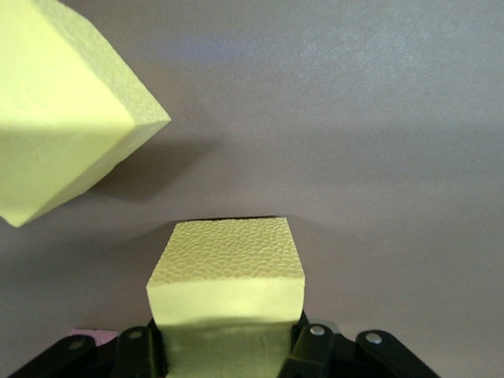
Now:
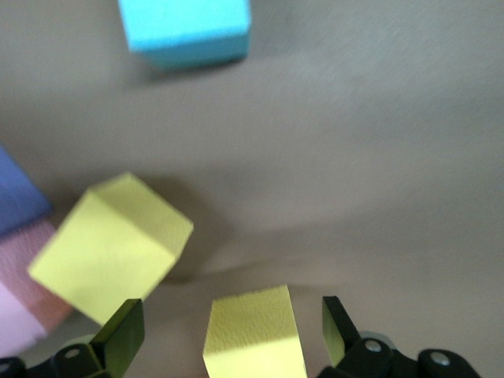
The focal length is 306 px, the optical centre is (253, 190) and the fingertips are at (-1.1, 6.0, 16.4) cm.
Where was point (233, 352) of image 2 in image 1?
[197, 283]
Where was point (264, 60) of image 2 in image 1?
out of view
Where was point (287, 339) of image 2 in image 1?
[286, 277]
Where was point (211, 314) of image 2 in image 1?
[171, 238]
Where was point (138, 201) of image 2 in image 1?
[96, 46]
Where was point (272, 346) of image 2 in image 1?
[260, 281]
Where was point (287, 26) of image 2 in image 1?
out of view
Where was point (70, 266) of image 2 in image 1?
out of view
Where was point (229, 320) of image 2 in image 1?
[196, 245]
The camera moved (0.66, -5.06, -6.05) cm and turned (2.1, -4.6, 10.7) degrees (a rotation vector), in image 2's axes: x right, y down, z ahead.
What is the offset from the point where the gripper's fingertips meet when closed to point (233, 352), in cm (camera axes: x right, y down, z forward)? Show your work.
Same point in image 1: (197, 283)
Lens distortion: small
Corrected for the turn = (197, 283) rotated by (-2.1, 4.6, -10.7) degrees = (241, 301)
Disparity in y = 301 − 352 = -51 px
Pixels from centre = 301 − 190 = 111 px
Depth = (focal length × move down − pixels from centre × move ahead) ÷ disparity = (306 × (-5.06) − 111 × (-6.05)) ÷ (-51) = (-1548.36 − (-671.55)) ÷ (-51) = -876.81 ÷ (-51) = 17.2 cm
Right of the camera = (x − centre x) × depth ÷ focal length = (233 − 253) × 17.2 ÷ 306 = -1.1 cm
Down from the camera = (y − centre y) × depth ÷ focal length = (352 − 190) × 17.2 ÷ 306 = 9.1 cm
From the fingertips = (right, down, depth) − fingertips = (-1.1, 9.1, 17.2) − (-1.1, 6.0, 16.4) = (0.0, 3.1, 0.8) cm
Between the fingers? no
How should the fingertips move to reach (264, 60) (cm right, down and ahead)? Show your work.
Same point in image 1: out of view, so can't triangulate
Depth by eye ≈ 20.2 cm
Right of the camera = (x − centre x) × depth ÷ focal length = (264 − 253) × 20.2 ÷ 306 = 0.7 cm
Down from the camera = (y − centre y) × depth ÷ focal length = (60 − 190) × 20.2 ÷ 306 = -8.6 cm
From the fingertips = (right, down, depth) − fingertips = (0.7, -8.6, 20.2) − (-1.1, 6.0, 16.4) = (1.8, -14.6, 3.8) cm
Between the fingers? no
